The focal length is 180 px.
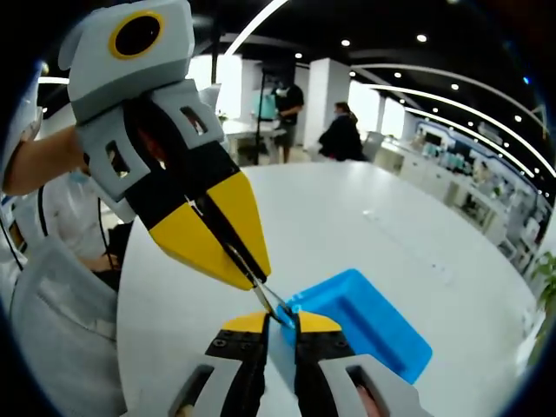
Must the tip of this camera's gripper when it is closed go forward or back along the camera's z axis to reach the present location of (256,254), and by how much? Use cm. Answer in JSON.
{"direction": "back", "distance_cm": 4.3}

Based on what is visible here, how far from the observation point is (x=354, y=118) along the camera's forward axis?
1509 millimetres

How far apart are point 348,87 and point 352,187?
3.669 metres

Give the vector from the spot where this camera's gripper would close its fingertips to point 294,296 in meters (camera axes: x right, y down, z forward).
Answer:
(0.011, 0.024, 0.072)

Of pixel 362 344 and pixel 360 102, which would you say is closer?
pixel 362 344

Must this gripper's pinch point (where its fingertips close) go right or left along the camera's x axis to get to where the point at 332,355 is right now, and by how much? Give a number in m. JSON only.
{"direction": "right", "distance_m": 0.017}

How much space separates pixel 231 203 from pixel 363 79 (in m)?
5.207

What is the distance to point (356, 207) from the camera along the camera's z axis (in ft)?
1.659

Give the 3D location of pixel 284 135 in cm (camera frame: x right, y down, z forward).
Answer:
(5.0, -108.6, 215.1)

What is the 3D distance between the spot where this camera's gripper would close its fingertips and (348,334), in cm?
14.5

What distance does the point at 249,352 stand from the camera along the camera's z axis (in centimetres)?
6.1

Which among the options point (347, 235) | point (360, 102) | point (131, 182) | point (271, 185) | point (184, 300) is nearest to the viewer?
point (131, 182)

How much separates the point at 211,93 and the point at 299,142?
3.685 m

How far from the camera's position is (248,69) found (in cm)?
286.4

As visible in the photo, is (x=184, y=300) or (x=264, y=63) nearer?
(x=184, y=300)

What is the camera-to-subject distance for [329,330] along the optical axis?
77 mm

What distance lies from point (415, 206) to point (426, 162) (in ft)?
6.379

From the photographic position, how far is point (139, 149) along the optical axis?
2.57 inches

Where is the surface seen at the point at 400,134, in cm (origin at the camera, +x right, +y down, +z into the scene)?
(370.1, -266.9, 431.3)

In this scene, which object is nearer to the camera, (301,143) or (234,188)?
(234,188)

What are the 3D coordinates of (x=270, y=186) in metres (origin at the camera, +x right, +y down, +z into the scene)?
(-0.031, -0.109, 0.574)

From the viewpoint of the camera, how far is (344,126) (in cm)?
149.5

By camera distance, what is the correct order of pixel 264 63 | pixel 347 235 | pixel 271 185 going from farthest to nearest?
pixel 264 63
pixel 271 185
pixel 347 235

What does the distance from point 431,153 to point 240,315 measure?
502.8 centimetres

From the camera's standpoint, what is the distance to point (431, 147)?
3072mm

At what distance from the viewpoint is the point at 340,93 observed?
115.04 inches

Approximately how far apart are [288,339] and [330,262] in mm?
165
